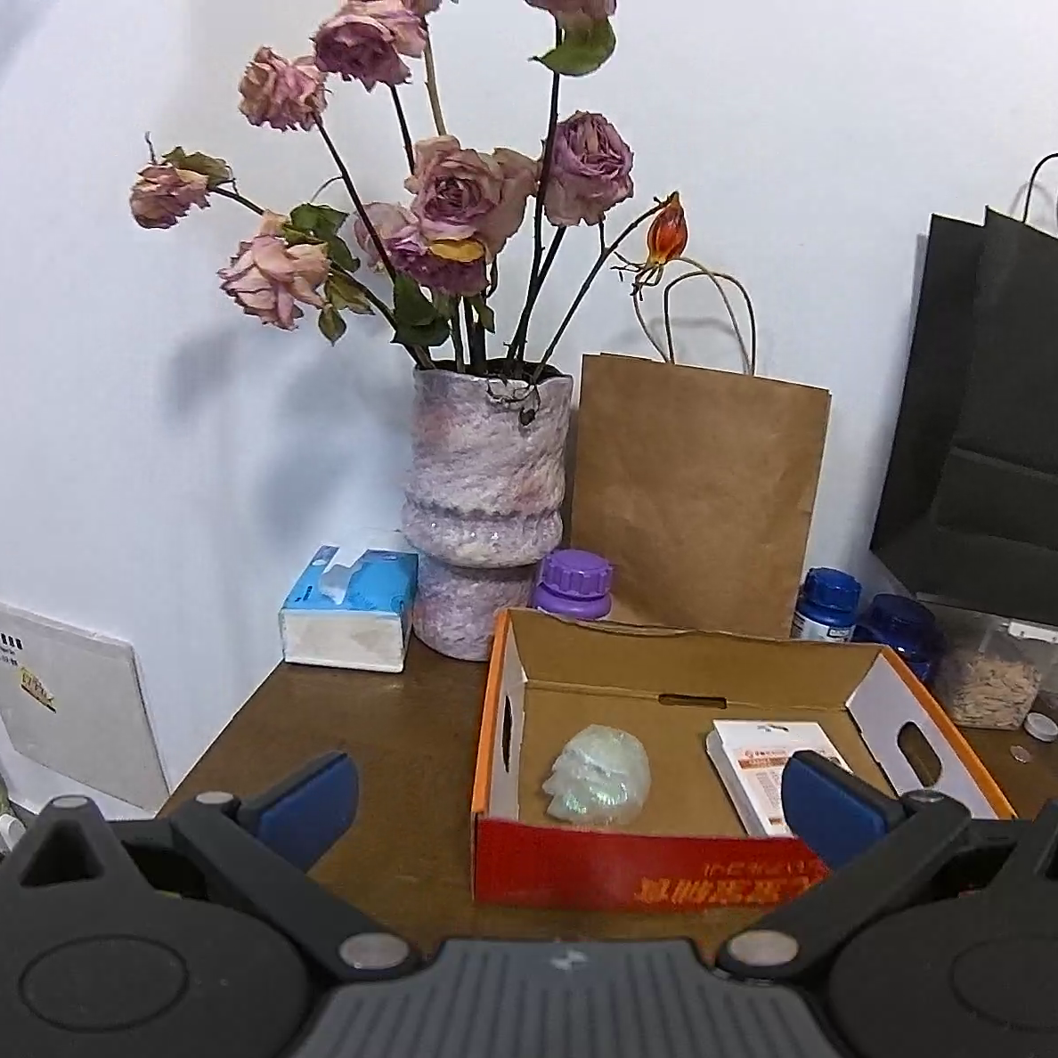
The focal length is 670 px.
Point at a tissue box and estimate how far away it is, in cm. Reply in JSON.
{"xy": [345, 612], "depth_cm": 49.6}
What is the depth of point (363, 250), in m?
0.45
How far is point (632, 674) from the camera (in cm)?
52.5
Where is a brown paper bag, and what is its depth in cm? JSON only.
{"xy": [696, 467], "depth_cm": 50.8}
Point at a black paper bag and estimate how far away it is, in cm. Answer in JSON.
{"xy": [1053, 367], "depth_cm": 40.3}
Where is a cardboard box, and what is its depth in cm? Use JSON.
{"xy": [557, 676], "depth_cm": 52.5}
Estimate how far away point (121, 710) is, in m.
0.79
